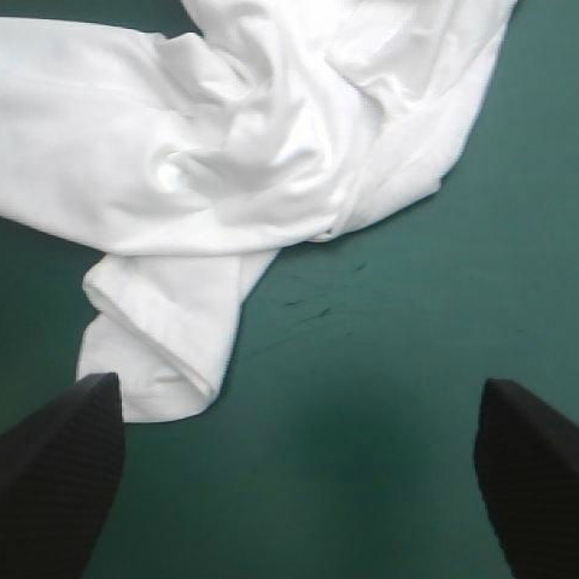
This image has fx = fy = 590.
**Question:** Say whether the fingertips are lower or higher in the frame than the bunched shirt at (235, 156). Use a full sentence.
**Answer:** The fingertips are lower in the frame.

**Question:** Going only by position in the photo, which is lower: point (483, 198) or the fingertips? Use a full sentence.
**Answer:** The fingertips are lower in the photo.

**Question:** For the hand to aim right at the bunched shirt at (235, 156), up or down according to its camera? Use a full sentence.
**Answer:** In the camera picture, the vertical way to aim at the bunched shirt at (235, 156) is up.

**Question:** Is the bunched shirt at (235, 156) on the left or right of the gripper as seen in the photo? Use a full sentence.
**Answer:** To grasp the bunched shirt at (235, 156), the jaws have to slide left.

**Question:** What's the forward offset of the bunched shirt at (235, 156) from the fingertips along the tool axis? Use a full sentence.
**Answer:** For the fingertips to be even with the bunched shirt at (235, 156), the arm must advance 22.7 cm.

